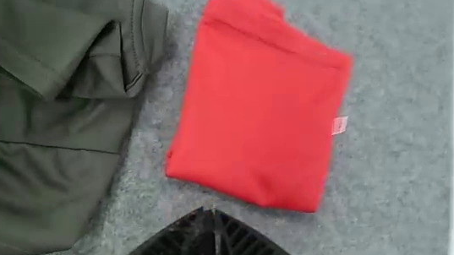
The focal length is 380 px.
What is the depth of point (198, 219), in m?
0.130
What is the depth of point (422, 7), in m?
0.495
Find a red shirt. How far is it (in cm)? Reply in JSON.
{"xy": [262, 133], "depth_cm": 33.2}
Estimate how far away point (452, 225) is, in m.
0.491
